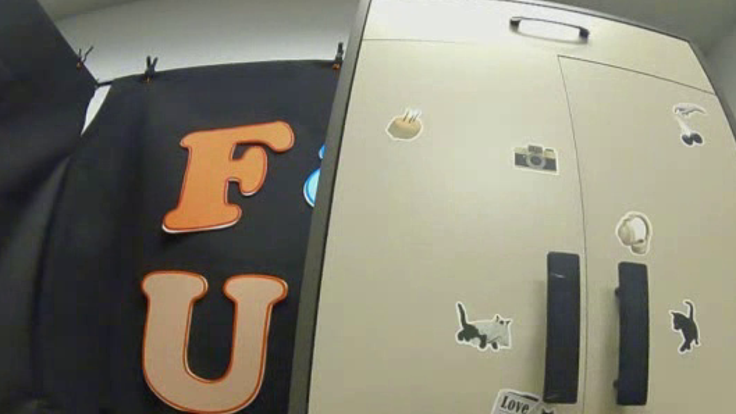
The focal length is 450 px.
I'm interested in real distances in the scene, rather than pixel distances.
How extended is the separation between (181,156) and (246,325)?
1.641 ft

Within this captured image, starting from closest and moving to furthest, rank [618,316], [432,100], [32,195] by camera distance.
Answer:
[618,316]
[432,100]
[32,195]

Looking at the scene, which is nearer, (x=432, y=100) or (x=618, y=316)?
(x=618, y=316)

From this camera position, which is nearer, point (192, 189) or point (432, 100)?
point (432, 100)

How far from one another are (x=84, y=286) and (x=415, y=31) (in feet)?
2.713

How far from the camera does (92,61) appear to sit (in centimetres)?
125.3

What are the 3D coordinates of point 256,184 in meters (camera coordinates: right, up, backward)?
(-0.243, 0.065, -0.966)

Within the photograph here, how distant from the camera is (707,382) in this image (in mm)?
317

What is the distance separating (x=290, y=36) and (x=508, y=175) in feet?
3.507

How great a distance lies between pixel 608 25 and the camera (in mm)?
584

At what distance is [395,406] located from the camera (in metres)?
0.351

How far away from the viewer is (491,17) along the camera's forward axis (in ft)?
1.977

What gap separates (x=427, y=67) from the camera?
544mm

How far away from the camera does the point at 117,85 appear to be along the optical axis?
1.179 meters

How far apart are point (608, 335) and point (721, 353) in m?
0.143

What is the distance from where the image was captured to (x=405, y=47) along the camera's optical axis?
568 millimetres

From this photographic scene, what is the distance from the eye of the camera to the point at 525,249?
0.410 m

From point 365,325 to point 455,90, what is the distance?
0.330m

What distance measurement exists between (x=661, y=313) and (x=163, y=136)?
1.104 metres

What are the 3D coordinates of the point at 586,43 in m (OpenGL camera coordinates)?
(0.302, 0.293, -0.559)

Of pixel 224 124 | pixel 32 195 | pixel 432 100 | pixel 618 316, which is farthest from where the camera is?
pixel 224 124

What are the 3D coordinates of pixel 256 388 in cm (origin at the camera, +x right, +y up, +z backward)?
(-21.8, -37.9, -75.7)
